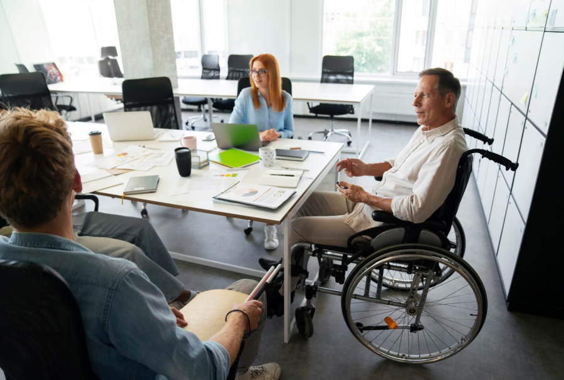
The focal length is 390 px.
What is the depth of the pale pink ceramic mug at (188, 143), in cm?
253.7
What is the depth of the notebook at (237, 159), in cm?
240.0
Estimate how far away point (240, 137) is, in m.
2.48
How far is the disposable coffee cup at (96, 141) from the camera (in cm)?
253.3
